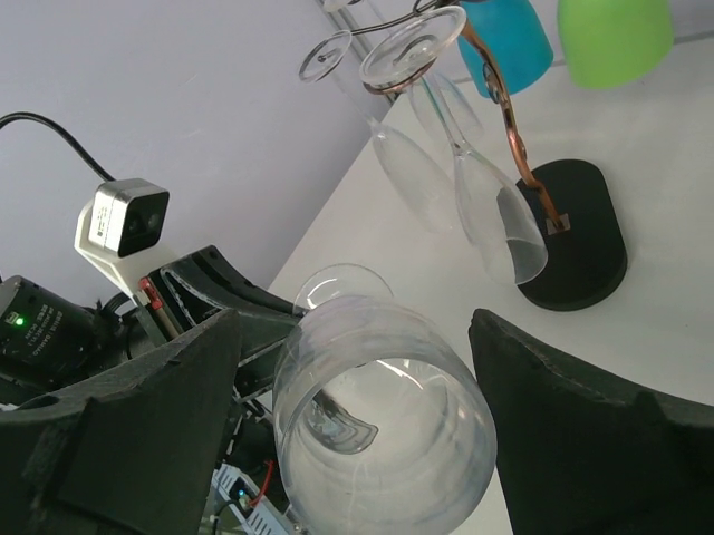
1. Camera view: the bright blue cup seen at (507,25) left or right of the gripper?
right
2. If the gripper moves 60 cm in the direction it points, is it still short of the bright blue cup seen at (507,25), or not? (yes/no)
no
